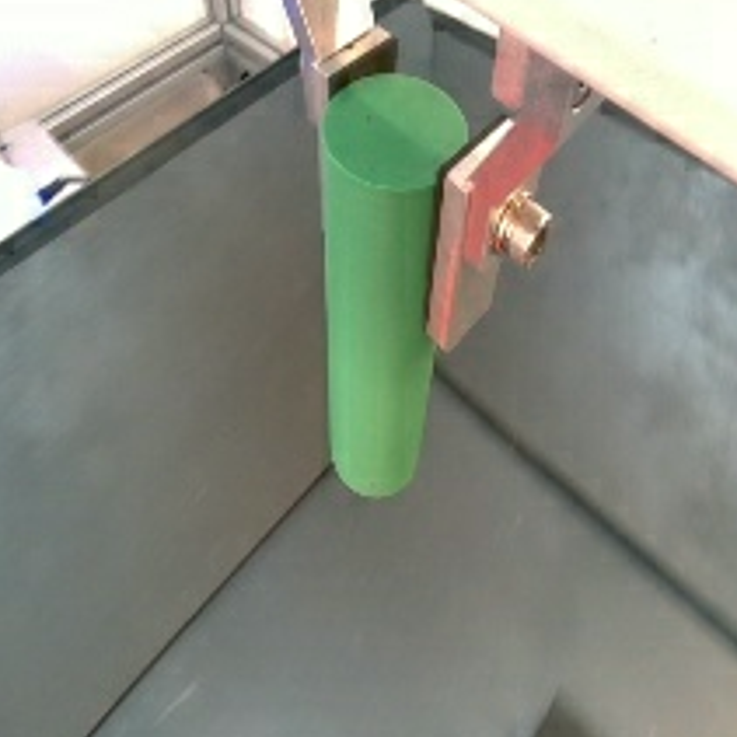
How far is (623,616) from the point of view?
38.1cm

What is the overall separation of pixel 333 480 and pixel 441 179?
340 millimetres

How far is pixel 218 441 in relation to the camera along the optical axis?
1.279ft

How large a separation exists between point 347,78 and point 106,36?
83.2 cm

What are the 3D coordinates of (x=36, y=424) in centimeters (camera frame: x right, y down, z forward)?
(-20.3, 2.6, 33.1)

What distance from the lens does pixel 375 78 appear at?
133 mm

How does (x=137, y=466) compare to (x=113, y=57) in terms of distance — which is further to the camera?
(x=113, y=57)

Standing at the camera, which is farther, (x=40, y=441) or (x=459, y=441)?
(x=459, y=441)

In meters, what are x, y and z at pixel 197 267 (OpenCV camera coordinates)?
(-0.120, -0.053, 0.382)

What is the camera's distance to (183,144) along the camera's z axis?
0.382m

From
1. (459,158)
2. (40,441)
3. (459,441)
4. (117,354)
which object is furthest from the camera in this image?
(459,441)

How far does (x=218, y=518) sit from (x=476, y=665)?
7.67 inches

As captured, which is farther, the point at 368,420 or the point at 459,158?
the point at 368,420

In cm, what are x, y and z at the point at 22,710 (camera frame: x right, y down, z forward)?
(-21.0, 15.6, 32.7)

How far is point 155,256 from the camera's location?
368 millimetres

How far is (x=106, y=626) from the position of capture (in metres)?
0.352

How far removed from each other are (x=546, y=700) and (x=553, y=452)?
13.7 centimetres

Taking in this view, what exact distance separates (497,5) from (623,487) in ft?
1.234

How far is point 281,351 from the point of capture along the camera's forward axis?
416 mm

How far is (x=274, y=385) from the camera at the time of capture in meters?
0.412

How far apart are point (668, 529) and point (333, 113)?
0.364 meters

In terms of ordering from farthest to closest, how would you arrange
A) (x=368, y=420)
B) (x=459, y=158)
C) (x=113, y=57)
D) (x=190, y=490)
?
(x=113, y=57), (x=190, y=490), (x=368, y=420), (x=459, y=158)

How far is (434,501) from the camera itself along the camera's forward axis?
1.403 ft
